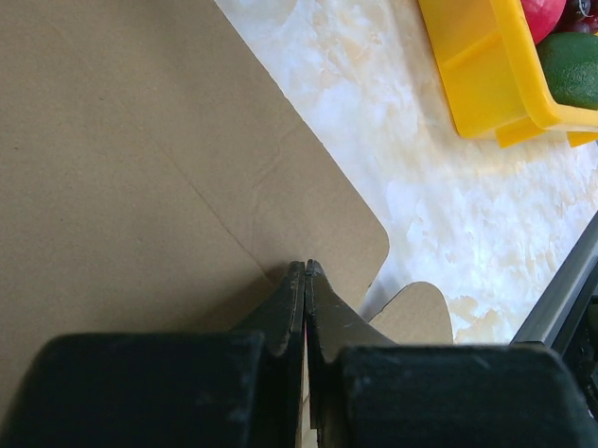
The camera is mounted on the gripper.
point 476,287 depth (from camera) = 230 mm
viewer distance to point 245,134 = 155 mm
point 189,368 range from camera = 33 mm
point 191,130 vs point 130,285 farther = Point 191,130
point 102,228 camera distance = 118 mm
